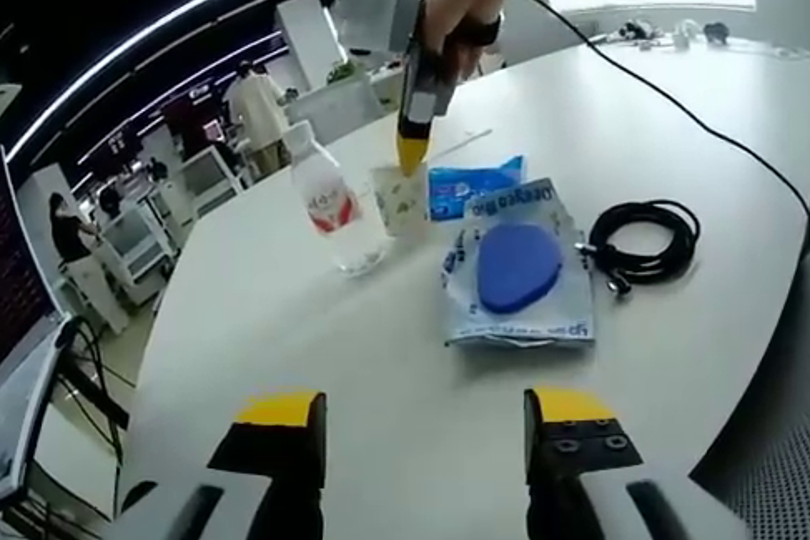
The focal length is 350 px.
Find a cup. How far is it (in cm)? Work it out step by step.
Position in the image: (401, 196)
Edges: (377, 201), (427, 200)
Span in the image = √((427 − 377)² + (201 − 200)²) = 50 px
True span ≈ 5.5 cm
Depth = focal length × true span ÷ span in the image = 350 × 5.5 ÷ 50 = 38.5 cm
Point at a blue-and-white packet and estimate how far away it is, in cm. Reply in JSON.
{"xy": [559, 318], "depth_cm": 24.0}
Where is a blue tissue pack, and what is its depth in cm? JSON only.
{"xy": [453, 185], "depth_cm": 45.0}
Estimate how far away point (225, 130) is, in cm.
304.2
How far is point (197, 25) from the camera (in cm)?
362.5
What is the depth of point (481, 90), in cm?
101.7
